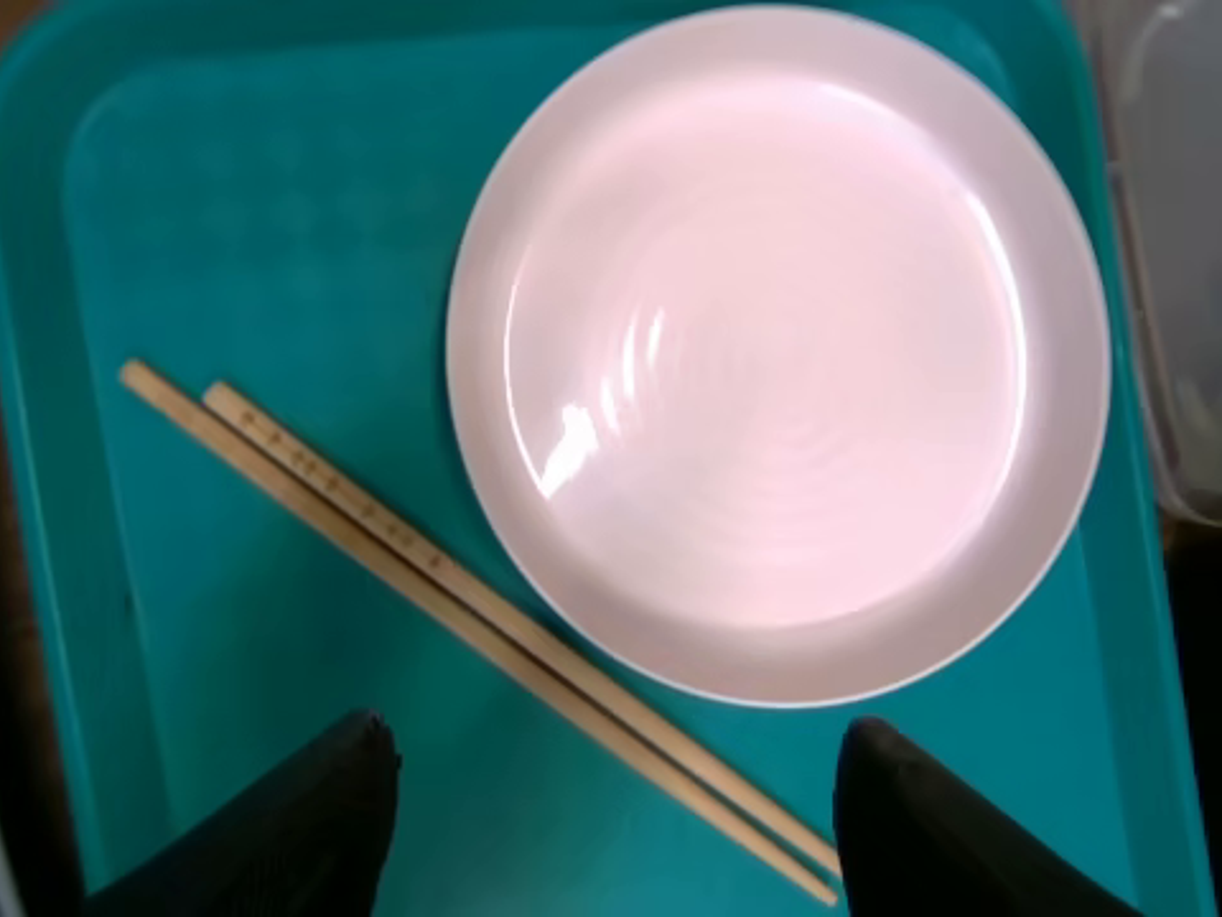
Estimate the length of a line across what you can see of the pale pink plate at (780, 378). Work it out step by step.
Physical size ≈ 18.3 cm
Edges: (449, 356), (1106, 356)
Size in pixels = 1106 - 449 = 657 px
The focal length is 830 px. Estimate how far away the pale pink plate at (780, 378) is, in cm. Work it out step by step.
Depth = focal length * physical size / size in pixels = 830 * 18.3 / 657 = 23.1 cm
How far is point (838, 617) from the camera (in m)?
0.23
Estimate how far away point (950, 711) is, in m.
0.25
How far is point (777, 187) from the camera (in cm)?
23.5
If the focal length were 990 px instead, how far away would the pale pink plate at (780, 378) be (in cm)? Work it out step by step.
Depth = focal length * physical size / size in pixels = 990 * 18.3 / 657 = 27.6 cm
